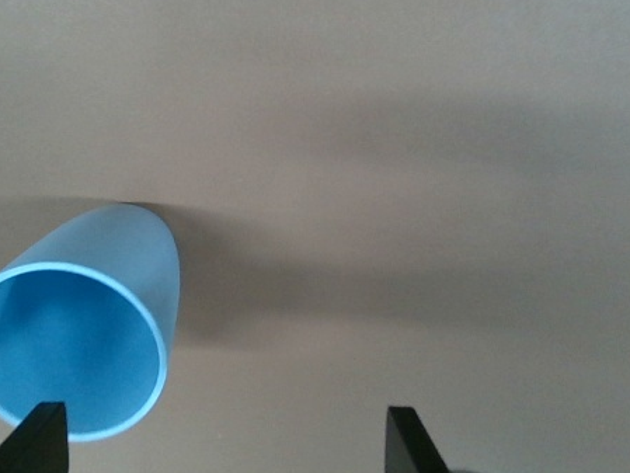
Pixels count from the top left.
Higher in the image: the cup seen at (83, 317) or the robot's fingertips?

the cup seen at (83, 317)

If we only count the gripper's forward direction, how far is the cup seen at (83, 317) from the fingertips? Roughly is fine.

approximately 0.12 meters

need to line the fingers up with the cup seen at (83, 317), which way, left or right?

left

